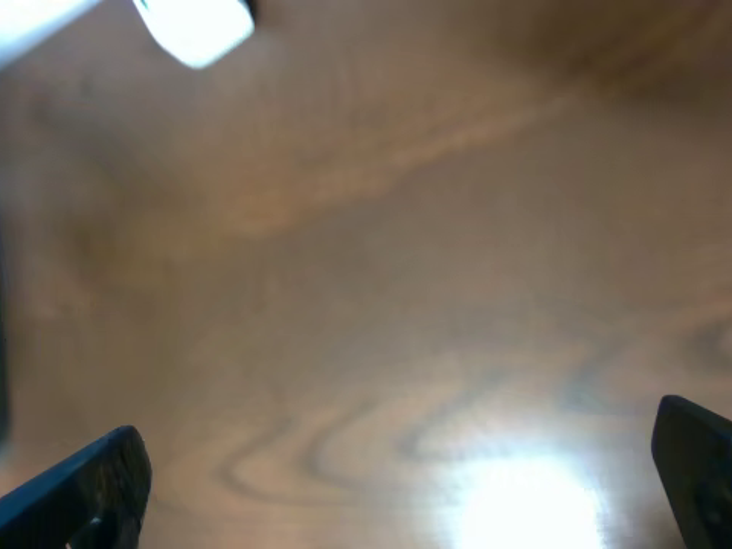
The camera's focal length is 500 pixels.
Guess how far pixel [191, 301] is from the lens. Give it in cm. 51.2
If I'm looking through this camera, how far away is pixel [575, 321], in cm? 36.6
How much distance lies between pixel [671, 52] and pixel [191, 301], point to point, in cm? 47.2
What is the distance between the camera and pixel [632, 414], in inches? 13.7
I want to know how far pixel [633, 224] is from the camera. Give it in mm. 353
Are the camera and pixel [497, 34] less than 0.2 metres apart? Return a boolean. False
